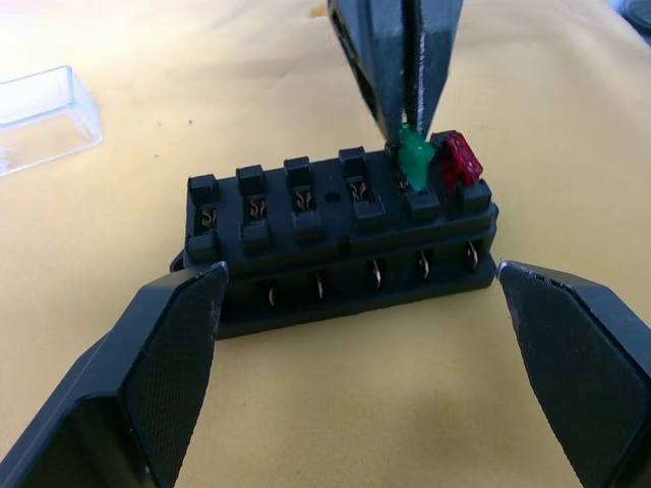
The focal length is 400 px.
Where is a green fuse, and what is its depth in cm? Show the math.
Location: (414, 159)
Endpoints: (410, 185), (419, 133)
Size in the image = sqrt((419 - 410)^2 + (185 - 133)^2) = 53 px
Physical size: about 1.4 cm
Depth = focal length * physical size / size in the image = 400 * 1.4 / 53 = 10.6 cm
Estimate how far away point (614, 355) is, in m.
0.061
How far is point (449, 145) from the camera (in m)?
0.118
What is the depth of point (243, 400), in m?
0.111
